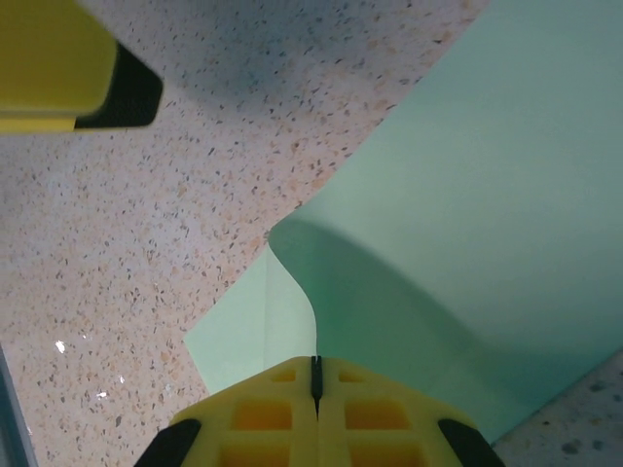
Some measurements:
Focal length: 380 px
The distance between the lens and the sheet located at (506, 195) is 4.4in.
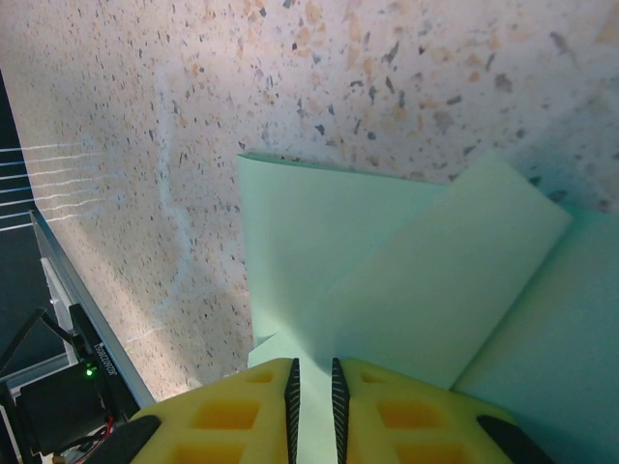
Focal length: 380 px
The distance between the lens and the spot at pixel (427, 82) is 2.4in.
